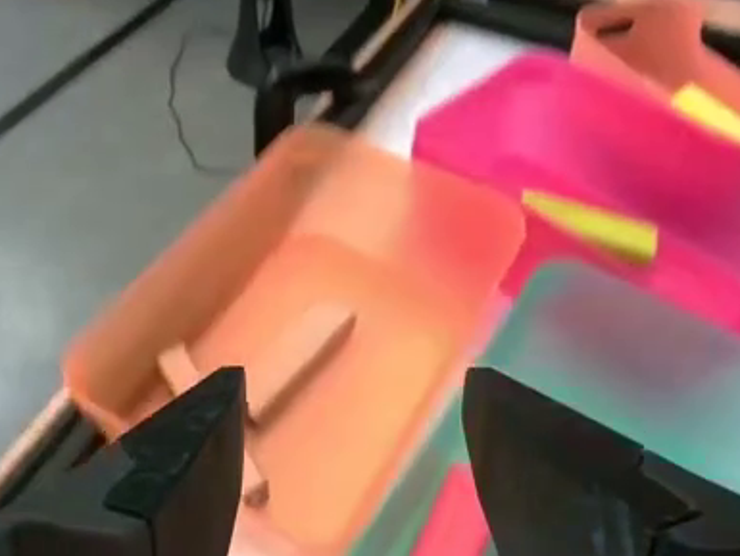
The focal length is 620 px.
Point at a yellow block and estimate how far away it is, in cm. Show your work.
Location: (614, 231)
Opposite edges: (524, 202), (657, 247)
Apparent size = sqrt((657 - 524)^2 + (247 - 202)^2) = 140 px
True size ≈ 7.4 cm
Distance from the camera = focal length * true size / apparent size = 620 * 7.4 / 140 = 32.8 cm
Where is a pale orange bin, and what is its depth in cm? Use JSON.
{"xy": [348, 227], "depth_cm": 36.1}
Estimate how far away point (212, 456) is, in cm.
8.3
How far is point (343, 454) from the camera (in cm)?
28.2
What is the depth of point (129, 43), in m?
2.102
